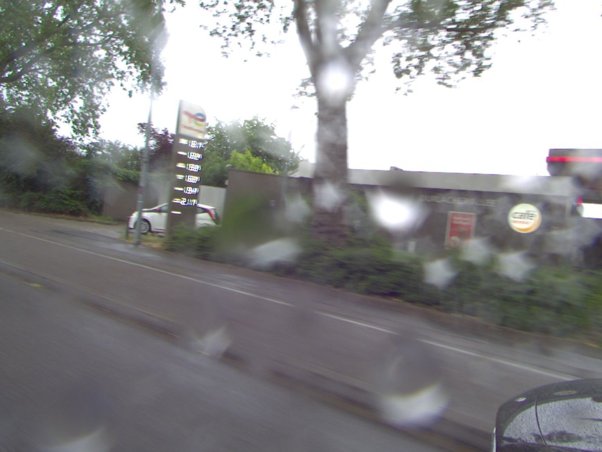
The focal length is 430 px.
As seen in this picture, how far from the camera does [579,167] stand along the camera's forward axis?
1732 centimetres

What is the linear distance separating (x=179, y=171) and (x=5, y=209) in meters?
11.8

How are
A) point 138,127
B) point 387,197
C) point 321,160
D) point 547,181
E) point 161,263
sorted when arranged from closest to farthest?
point 161,263
point 321,160
point 547,181
point 387,197
point 138,127

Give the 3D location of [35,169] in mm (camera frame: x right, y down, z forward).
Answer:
(-11420, -2332, 19610)

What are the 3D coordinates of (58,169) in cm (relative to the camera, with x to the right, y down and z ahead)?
(-1094, -245, 2055)

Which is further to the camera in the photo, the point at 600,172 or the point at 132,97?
the point at 132,97

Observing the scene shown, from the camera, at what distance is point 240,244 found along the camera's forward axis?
10887mm

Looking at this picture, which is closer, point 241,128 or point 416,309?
point 416,309

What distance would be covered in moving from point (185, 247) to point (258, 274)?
2.68 meters

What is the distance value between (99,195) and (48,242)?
36.5 ft

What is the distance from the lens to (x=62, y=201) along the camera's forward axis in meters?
20.4

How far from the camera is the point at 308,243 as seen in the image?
32.7ft

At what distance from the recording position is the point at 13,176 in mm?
20349

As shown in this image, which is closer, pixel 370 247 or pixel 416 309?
pixel 416 309

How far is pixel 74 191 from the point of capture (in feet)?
67.5

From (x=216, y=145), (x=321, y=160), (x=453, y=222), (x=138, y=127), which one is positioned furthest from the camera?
(x=216, y=145)

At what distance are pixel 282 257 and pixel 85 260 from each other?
13.4 ft

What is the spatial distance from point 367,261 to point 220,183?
872 inches

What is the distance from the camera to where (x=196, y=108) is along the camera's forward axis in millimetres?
13683

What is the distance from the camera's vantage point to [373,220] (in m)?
13.5

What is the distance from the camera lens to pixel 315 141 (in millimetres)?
10710

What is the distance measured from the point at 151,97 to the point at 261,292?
7.60 meters

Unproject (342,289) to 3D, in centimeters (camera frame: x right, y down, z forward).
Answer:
(88, 126, 892)
